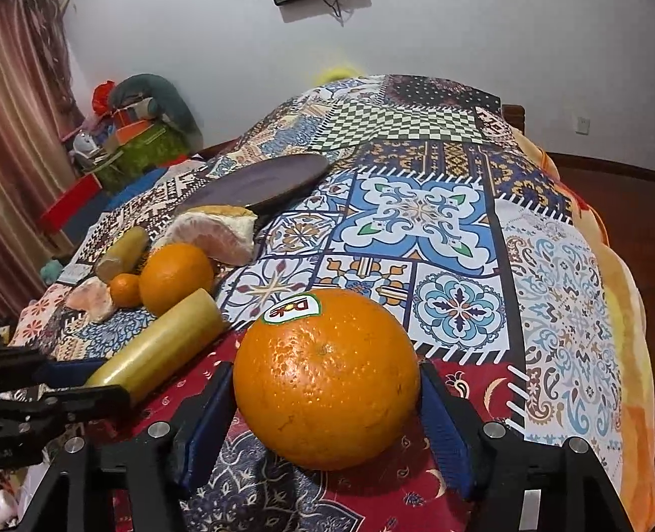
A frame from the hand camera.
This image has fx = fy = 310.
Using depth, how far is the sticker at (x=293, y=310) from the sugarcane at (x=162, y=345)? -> 4.6in
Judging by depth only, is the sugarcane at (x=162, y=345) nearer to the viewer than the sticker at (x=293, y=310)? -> no
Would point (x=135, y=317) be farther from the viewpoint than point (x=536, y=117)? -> no
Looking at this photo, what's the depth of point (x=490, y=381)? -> 5.5in
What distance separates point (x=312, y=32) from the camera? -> 45.7in
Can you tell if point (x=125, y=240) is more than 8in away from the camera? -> yes
